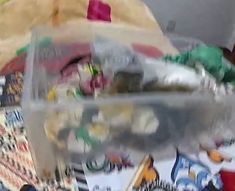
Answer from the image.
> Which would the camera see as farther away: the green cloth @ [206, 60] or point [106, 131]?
the green cloth @ [206, 60]
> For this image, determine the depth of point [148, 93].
approx. 8.0 in
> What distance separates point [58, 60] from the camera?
approx. 11.4 in
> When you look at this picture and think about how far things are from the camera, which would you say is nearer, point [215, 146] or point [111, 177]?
point [111, 177]
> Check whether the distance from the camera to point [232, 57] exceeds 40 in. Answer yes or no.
yes
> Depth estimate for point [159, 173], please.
approx. 7.2 in
